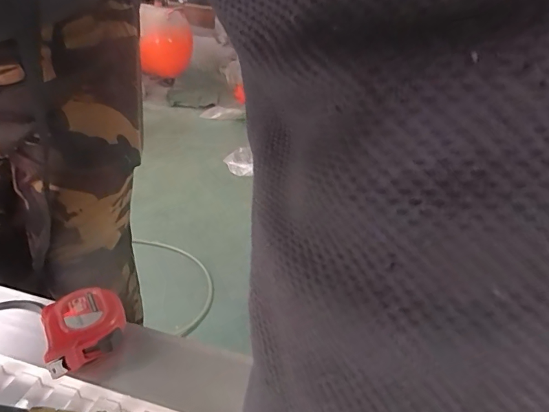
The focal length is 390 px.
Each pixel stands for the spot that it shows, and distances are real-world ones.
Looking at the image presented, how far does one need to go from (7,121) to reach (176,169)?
1410mm

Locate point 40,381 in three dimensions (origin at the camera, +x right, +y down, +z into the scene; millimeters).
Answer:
(-213, 159, 353)

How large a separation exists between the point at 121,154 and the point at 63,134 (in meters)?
0.071

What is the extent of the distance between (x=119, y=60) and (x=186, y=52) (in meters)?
2.437

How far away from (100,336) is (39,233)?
0.230 meters

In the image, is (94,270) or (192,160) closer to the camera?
(94,270)

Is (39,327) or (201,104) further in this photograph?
(201,104)

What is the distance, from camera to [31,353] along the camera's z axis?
0.359 m

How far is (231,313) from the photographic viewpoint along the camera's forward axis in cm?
123.8

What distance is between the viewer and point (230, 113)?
2.613 metres

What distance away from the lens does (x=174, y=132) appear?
2.025 meters

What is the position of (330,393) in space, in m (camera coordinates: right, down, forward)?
(0.013, 0.043, 0.088)

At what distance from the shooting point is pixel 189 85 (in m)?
2.730

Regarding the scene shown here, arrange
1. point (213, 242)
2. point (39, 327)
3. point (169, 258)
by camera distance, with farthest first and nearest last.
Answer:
point (213, 242) > point (169, 258) > point (39, 327)

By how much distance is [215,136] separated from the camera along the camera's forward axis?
2.555 meters

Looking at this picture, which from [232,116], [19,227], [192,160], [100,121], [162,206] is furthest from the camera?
[232,116]

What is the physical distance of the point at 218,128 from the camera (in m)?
2.593

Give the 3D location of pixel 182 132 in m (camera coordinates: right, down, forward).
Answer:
(-0.496, -0.391, 2.084)

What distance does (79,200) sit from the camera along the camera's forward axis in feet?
1.575

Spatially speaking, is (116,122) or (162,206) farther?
(162,206)

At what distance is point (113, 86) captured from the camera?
44.0 centimetres

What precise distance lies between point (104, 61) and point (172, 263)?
0.881m

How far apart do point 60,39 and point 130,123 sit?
0.365 ft
